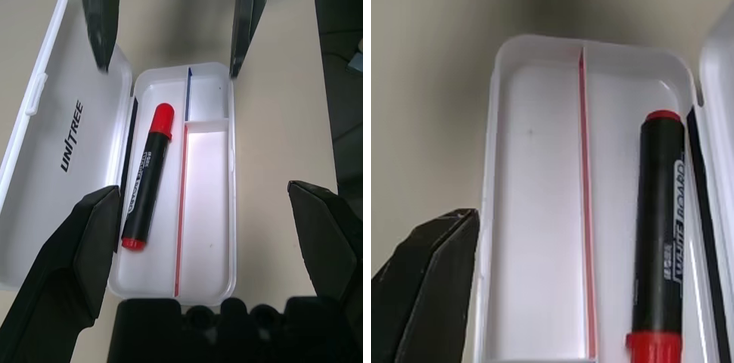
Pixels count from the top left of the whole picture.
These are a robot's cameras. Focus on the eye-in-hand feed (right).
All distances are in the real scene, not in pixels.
point x=627, y=66 to point x=460, y=44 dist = 0.074 m.
sensor-to-point x=499, y=231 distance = 0.196 m.
distance point x=656, y=59 to point x=588, y=58 = 0.031 m.
point x=687, y=87 depth (from camera) = 0.228 m.
